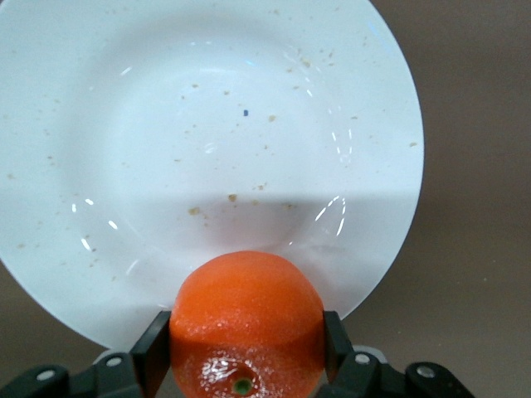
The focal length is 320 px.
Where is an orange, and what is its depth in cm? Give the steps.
Pixel: (247, 327)
Endpoints: (170, 324), (323, 324)
Span in the image = 323 − 170 = 153 px
Physical span ≈ 6.6 cm
Depth = focal length × physical span / span in the image = 320 × 6.6 / 153 = 13.8 cm
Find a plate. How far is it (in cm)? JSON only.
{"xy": [183, 133], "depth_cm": 18.3}
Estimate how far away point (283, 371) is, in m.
0.127
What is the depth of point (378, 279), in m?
0.187
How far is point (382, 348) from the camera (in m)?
0.234
